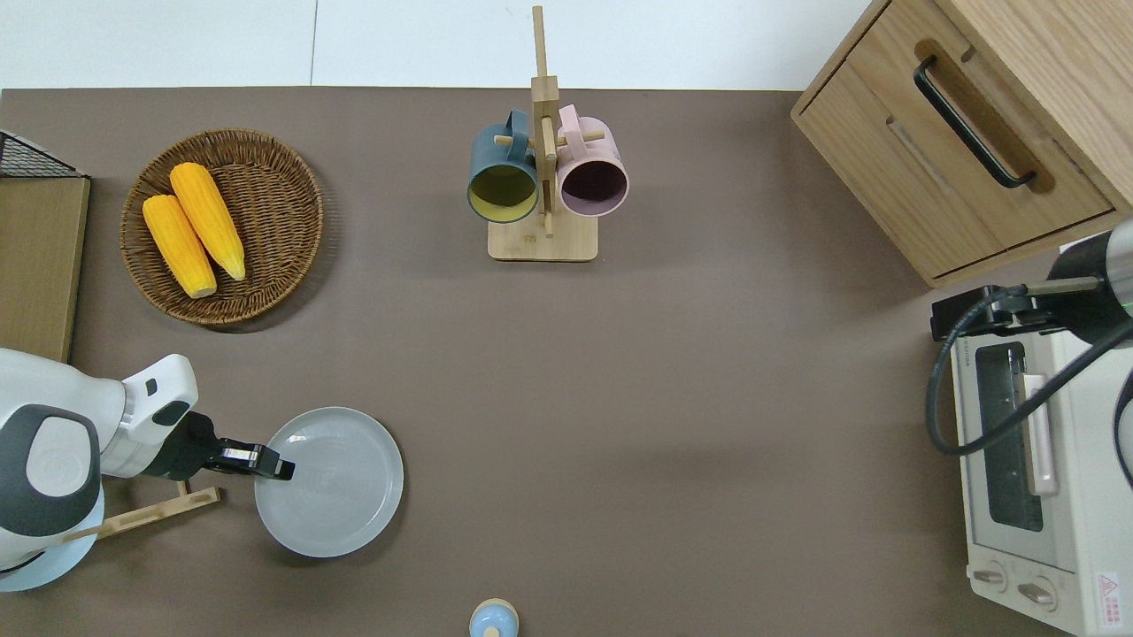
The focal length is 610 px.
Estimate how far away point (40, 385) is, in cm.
52.7
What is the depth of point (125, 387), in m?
0.600
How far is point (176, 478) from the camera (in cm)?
64.8
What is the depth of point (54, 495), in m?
0.482
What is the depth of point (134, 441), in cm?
58.6
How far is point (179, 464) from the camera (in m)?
0.636
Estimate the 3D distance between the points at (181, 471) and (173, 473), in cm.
0.6
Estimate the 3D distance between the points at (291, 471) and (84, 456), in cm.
26.9
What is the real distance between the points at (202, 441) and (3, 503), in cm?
19.7
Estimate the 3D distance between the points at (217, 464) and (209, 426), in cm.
4.8
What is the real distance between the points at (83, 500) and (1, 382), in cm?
11.8
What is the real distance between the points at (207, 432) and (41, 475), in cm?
18.3
